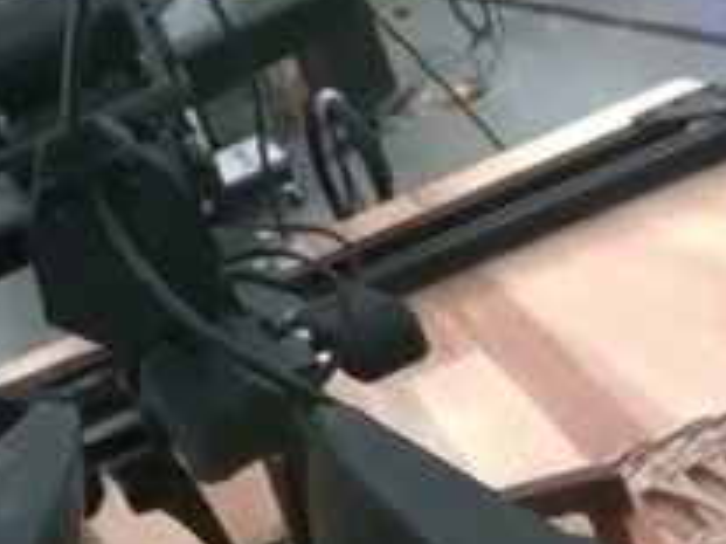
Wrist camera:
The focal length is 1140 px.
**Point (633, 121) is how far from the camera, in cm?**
about 83.2 cm

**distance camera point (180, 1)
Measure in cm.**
about 115.3 cm

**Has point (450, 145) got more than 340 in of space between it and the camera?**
no

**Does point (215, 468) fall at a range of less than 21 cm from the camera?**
no

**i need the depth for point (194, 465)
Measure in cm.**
about 41.8 cm

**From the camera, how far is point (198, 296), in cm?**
about 41.1 cm

